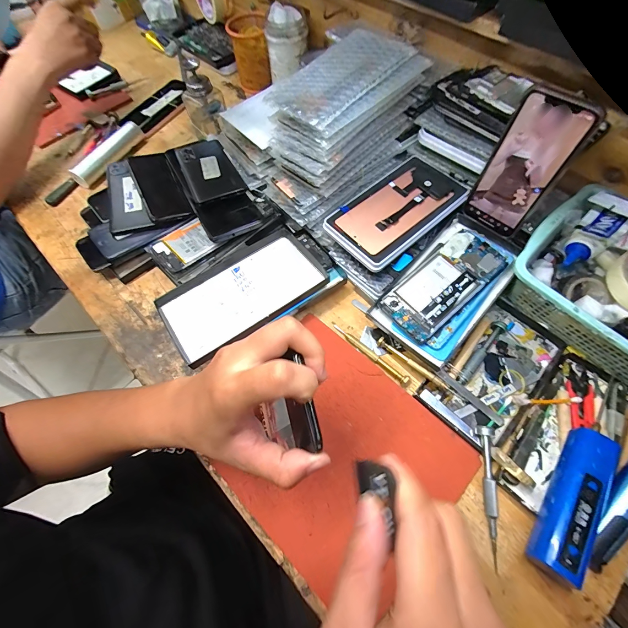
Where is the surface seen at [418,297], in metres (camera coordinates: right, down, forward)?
(0.122, -0.020, 0.359)

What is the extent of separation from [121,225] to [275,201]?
217 millimetres

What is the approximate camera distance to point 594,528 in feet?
0.84

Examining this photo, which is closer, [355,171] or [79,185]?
[355,171]

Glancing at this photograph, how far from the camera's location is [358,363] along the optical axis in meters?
0.38

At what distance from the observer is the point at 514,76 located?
369 mm

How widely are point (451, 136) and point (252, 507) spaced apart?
1.605ft

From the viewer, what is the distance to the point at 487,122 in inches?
14.24

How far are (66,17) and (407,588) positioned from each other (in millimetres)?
769

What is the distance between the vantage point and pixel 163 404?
25.0 cm

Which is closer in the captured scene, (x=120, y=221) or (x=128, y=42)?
(x=120, y=221)

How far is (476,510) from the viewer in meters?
0.31

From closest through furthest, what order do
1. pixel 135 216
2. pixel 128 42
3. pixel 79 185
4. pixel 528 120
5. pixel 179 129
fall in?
pixel 528 120 < pixel 135 216 < pixel 79 185 < pixel 179 129 < pixel 128 42

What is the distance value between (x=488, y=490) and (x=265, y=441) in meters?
0.24

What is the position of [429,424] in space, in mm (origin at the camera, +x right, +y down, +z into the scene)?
(127, 121, 338)

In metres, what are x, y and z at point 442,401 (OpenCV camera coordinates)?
(0.145, 0.099, 0.347)

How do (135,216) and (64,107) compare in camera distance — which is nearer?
(135,216)

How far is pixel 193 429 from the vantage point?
222 mm

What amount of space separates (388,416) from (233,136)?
16.39 inches

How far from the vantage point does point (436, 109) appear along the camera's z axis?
405 millimetres

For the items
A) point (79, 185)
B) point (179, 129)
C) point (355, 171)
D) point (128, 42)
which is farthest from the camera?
point (128, 42)

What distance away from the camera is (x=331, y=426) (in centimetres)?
34.4

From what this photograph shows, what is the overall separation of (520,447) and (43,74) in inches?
30.87
